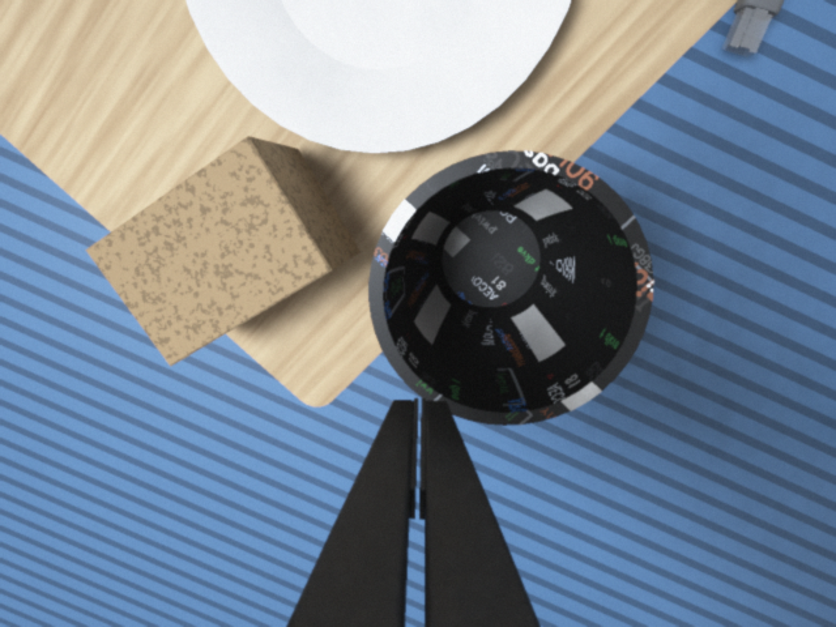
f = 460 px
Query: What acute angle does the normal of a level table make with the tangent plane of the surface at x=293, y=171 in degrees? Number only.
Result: 0
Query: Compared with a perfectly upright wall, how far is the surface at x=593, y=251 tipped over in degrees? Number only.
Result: 9
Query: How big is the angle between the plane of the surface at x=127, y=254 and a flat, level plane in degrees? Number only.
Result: 0
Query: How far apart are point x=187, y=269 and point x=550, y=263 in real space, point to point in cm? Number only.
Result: 16.3
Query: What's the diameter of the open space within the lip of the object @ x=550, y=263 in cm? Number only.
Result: 8.3
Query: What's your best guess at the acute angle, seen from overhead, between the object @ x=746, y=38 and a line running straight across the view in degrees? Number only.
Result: 74
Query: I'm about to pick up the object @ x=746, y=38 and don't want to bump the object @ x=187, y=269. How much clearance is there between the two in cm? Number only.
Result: 18.8
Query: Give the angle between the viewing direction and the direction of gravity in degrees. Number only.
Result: 16
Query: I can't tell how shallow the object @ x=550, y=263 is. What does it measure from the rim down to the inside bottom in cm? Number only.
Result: 8.7
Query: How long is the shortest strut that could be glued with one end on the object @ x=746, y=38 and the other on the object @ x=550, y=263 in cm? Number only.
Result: 10.0
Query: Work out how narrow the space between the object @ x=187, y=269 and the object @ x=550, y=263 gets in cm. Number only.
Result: 2.4
